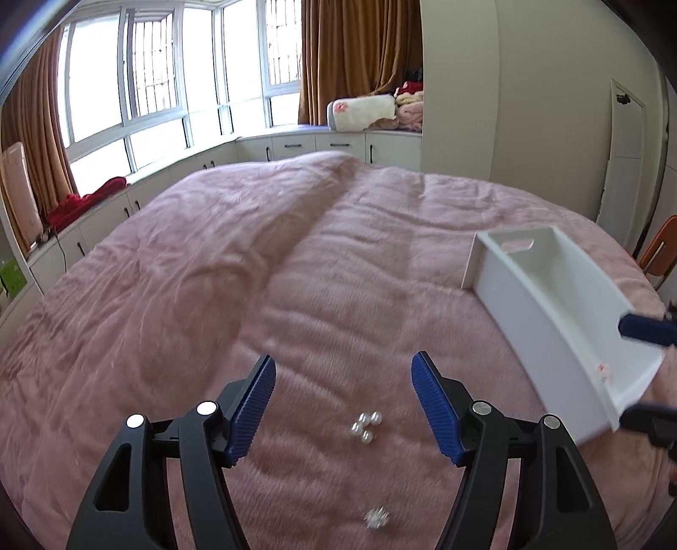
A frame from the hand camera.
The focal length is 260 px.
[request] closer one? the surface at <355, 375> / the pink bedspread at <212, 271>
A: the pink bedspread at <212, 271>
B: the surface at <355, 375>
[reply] B: the surface at <355, 375>
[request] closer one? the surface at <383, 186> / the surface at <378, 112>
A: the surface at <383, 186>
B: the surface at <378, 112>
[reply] A: the surface at <383, 186>
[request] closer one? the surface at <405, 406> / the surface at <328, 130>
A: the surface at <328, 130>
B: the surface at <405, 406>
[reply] B: the surface at <405, 406>
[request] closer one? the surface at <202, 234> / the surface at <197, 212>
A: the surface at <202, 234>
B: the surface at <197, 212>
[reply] A: the surface at <202, 234>
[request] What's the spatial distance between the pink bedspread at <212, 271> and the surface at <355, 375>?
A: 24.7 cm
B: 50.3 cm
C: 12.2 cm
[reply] A: 24.7 cm
